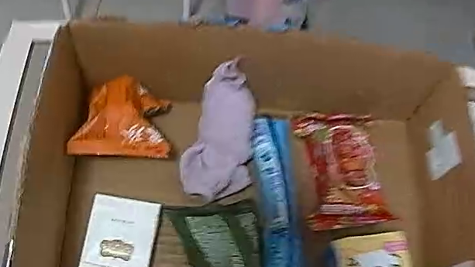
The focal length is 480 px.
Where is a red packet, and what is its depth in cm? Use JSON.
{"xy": [342, 172], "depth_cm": 38.0}
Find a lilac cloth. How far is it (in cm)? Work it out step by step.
Position in the image: (222, 133)
Edge pixels: (214, 201), (222, 63)
Span in the image = √((222 − 214)² + (201 − 63)²) = 138 px
True span ≈ 11.0 cm
Distance = focal length × true span ÷ span in the image = 480 × 11.0 ÷ 138 = 38.3 cm
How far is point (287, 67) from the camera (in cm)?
37.5
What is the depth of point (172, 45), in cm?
35.9
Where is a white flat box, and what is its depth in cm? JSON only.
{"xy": [116, 261], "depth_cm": 36.7}
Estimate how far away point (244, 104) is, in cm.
37.9
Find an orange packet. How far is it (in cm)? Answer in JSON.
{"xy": [120, 133], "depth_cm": 36.9}
